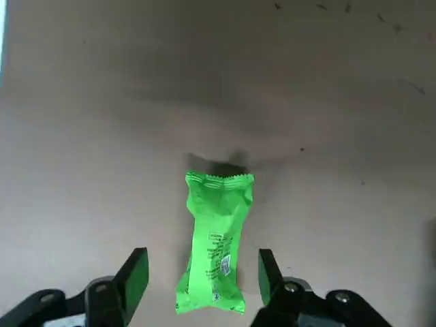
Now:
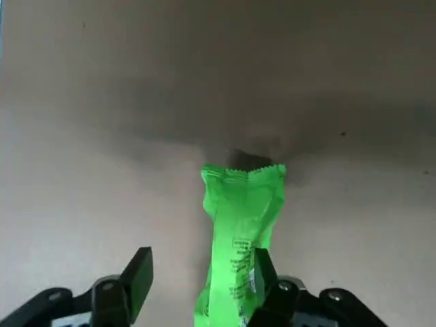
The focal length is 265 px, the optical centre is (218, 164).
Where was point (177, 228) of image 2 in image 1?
[162, 224]
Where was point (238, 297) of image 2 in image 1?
[212, 278]
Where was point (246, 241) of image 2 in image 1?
[219, 234]
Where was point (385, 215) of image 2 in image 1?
[332, 213]
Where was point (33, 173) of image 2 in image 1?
[30, 175]
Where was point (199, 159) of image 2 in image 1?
[181, 166]
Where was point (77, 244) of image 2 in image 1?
[72, 239]
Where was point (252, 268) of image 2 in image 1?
[225, 256]
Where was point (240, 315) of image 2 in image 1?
[214, 292]
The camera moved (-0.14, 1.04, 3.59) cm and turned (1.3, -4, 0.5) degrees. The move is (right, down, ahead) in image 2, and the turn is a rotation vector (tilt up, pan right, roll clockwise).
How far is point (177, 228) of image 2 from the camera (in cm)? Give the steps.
Match in image 1: (162, 224)
Lens distortion: small
Corrected for the turn = (162, 224) rotated by (-1.3, 4, -0.5) degrees = (181, 230)
Disparity in x = 181 − 177 = 4 px, too small to triangulate
Depth by eye ≈ 20.6 cm
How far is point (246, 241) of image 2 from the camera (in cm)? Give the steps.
Match in image 1: (219, 234)
Lens distortion: small
Corrected for the turn = (219, 234) rotated by (-1.3, 4, -0.5) degrees = (238, 241)
Disparity in x = 238 − 246 = -8 px, too small to triangulate
Depth by eye ≈ 14.4 cm
